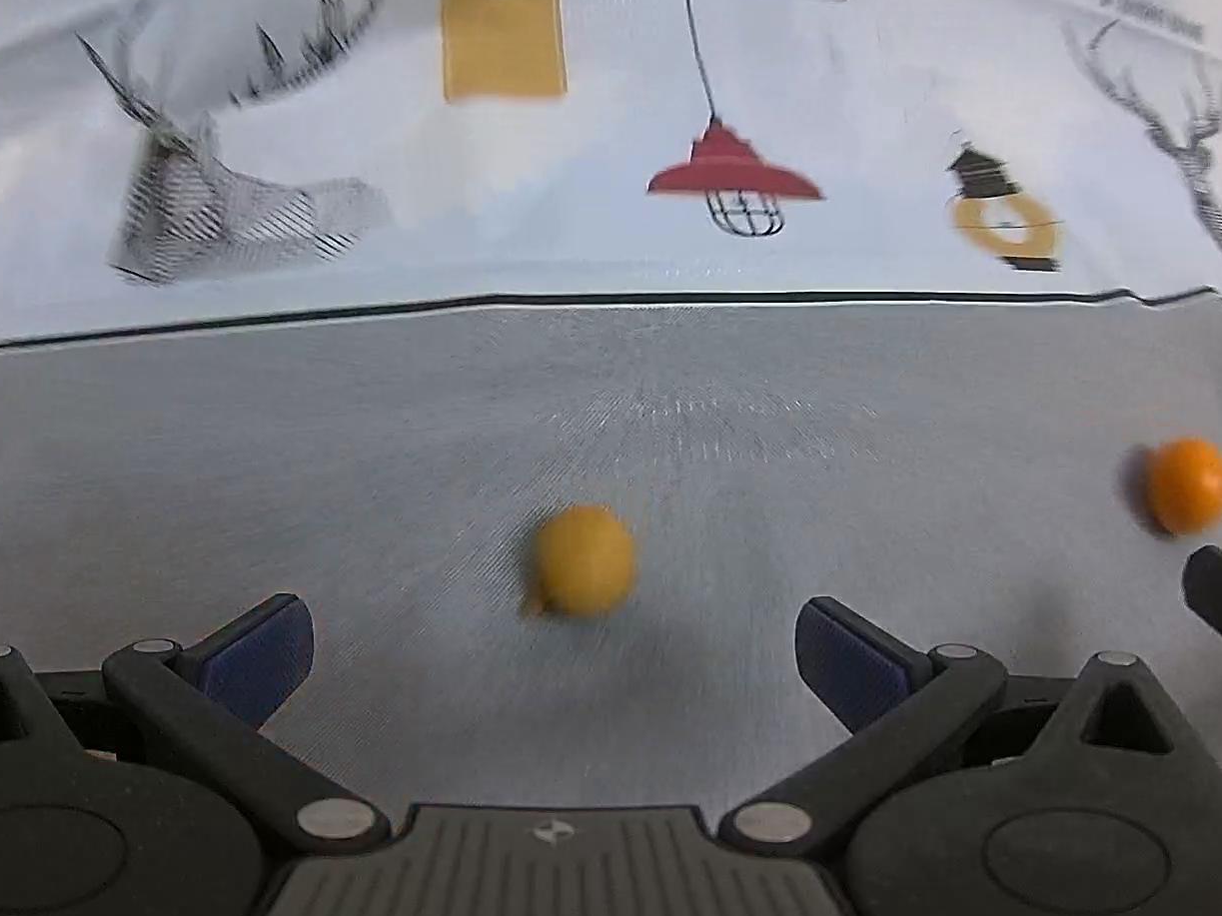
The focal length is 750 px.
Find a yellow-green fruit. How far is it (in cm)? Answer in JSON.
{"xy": [587, 546], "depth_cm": 19.1}
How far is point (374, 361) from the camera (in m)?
0.248
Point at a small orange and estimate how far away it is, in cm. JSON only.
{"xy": [1186, 478], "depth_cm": 20.1}
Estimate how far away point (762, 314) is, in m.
0.264
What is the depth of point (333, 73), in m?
0.317
